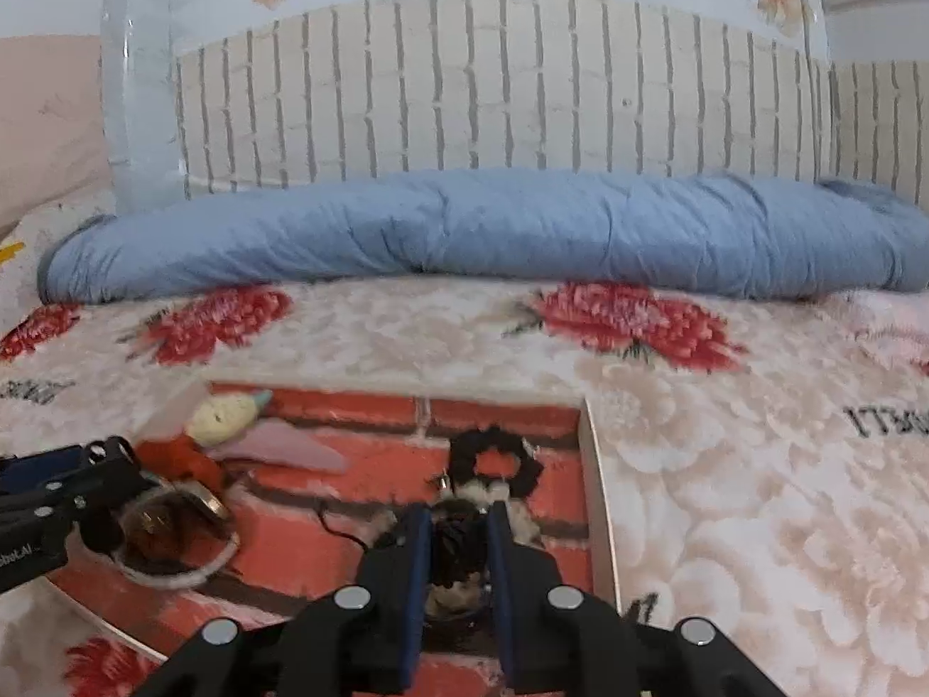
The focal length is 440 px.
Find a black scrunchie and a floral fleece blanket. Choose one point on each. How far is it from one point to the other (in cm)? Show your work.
Black scrunchie: at (472, 442), depth ≈ 28.8 cm
Floral fleece blanket: at (807, 496), depth ≈ 23.0 cm
Offset across the image ≈ 24.1 cm
Depth offset = 28.8 − 23.0 = 5.8 cm
Distance = √(offset across the image² + depth offset²) = √(24.1² + 5.8²) = 24.8 cm
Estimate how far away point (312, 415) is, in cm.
34.1
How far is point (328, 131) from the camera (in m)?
0.90
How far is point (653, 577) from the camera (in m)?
0.21
